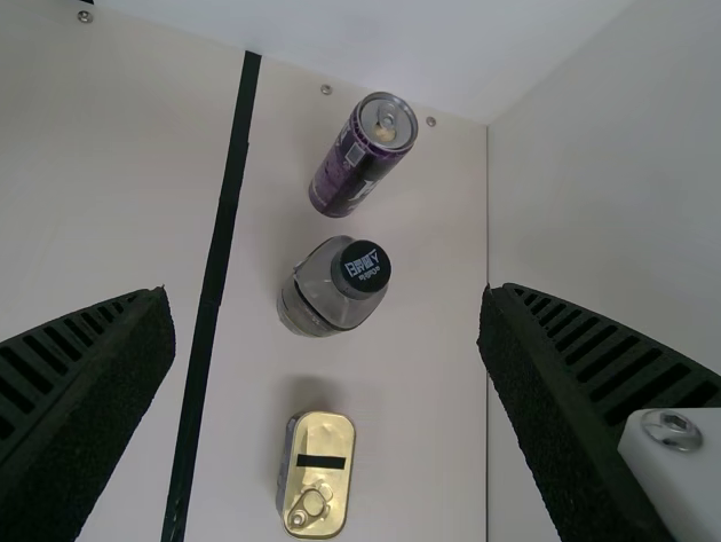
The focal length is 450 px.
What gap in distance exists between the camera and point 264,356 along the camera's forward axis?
0.432m

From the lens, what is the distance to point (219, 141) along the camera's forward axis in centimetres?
46.9

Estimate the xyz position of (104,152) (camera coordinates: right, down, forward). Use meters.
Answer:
(-0.245, -0.113, 0.426)

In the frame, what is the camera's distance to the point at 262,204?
1.539 ft

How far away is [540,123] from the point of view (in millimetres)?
508

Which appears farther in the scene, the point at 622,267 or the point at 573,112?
the point at 573,112

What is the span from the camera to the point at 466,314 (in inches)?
20.62

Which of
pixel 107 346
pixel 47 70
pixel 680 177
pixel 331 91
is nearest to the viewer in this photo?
pixel 107 346

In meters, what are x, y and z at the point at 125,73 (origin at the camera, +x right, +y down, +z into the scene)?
(-0.239, -0.200, 0.451)

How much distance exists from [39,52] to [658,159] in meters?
0.569

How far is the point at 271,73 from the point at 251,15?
65 millimetres

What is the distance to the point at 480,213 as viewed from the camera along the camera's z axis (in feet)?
1.860

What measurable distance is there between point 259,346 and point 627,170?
370 millimetres

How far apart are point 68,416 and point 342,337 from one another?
0.399 metres

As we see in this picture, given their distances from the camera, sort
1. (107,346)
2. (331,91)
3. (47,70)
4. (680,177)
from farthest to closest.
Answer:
(331,91)
(47,70)
(680,177)
(107,346)

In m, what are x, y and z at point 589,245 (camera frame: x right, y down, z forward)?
(0.212, -0.023, 0.414)

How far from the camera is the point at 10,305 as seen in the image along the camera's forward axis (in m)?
0.370

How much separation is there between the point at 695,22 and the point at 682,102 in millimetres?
66

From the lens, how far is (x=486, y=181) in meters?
0.583

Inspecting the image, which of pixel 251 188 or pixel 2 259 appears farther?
pixel 251 188

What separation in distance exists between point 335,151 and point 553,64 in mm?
283

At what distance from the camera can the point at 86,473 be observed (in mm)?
75

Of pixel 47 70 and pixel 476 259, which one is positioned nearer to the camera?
pixel 47 70
